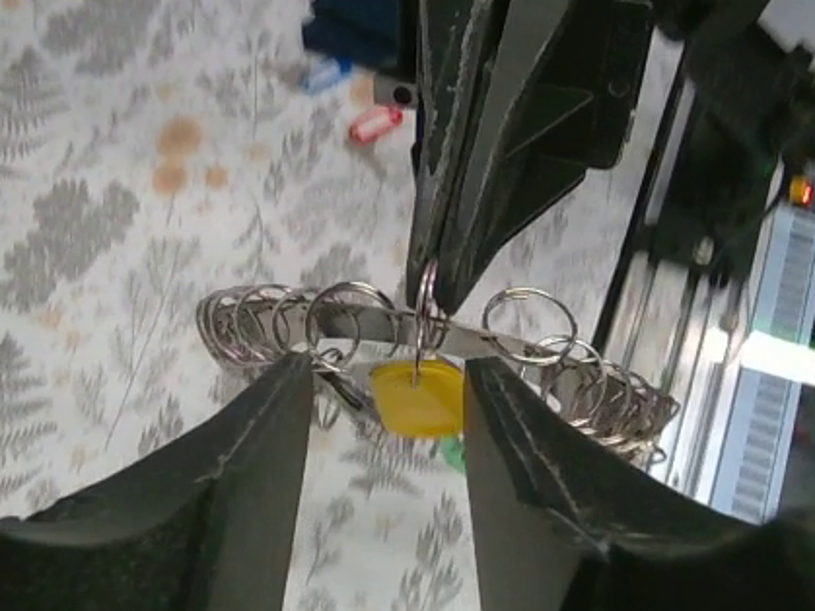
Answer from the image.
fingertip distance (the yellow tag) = 0.03 m
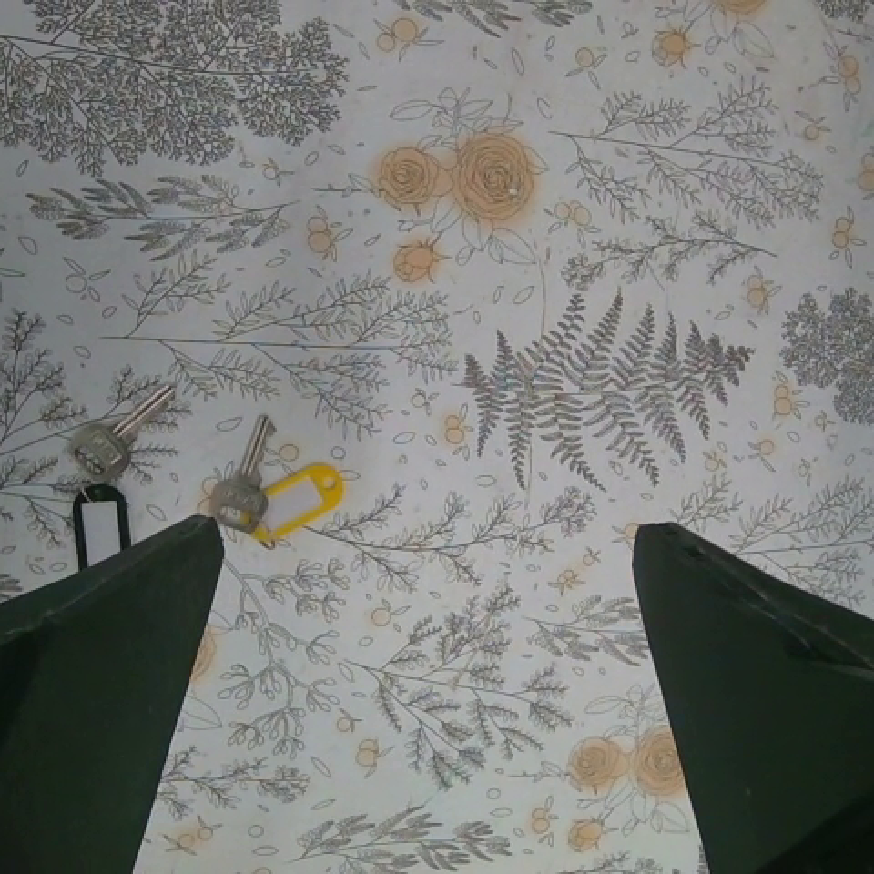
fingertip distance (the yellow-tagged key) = 0.18 m
